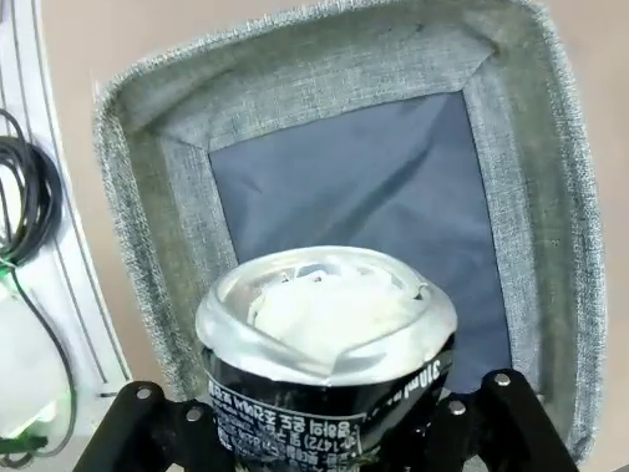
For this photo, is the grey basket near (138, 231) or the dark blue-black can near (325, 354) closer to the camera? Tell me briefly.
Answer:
The dark blue-black can is in front.
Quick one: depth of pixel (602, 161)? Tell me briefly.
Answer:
264 millimetres or so.
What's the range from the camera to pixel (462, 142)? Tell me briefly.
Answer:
Depth: 257 millimetres.
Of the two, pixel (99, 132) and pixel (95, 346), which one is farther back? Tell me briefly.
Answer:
The farther one is pixel (95, 346).
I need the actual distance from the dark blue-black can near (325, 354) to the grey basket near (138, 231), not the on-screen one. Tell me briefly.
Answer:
It's about 142 millimetres.
